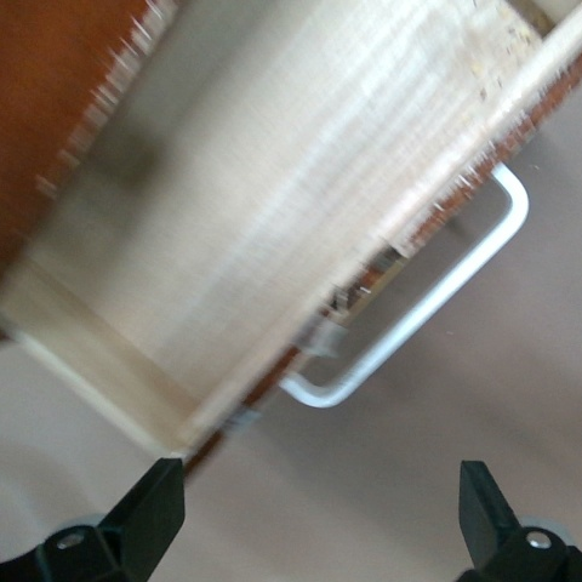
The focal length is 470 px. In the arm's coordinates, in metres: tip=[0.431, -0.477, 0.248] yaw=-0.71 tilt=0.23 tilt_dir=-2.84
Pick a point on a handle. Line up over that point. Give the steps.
Handle: pixel (319, 397)
Where the gripper would land: (375, 286)
Error right in the image ≈ -0.021 m
Error up in the image ≈ -0.025 m
Image right, in the arm's axes = (cos(yaw), sin(yaw)) = (cos(-0.71), sin(-0.71)) = (0.758, -0.652)
Image up, in the arm's axes = (-sin(yaw), cos(yaw)) = (0.652, 0.758)
Move = error right × image right + error up × image up = -0.021 × (0.758, -0.652) + (-0.025) × (0.652, 0.758) = (-0.032, -0.005) m
New position = tip + move = (0.431, -0.477) + (-0.032, -0.005) = (0.399, -0.482) m
Distance to move = √((-0.032)² + (-0.005)²) = 0.032 m
Lined up before moving (within 0.02 m)? 0.032 ≥ 0.02, so no
